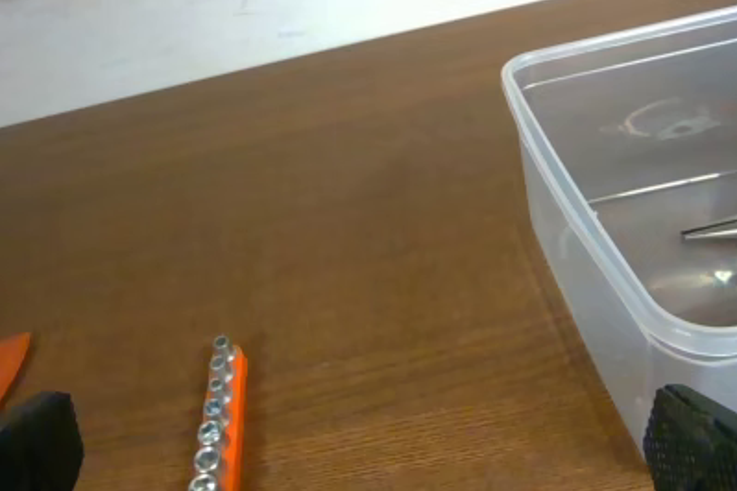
In image terms, is the needed movement of the container near <695, 117> to the left or to the right to align it with the gripper? Answer: Left
Does the gripper undershoot the container near <695, 117> with its fingertips when it advances 33 cm in its pointing direction? Answer: Nope
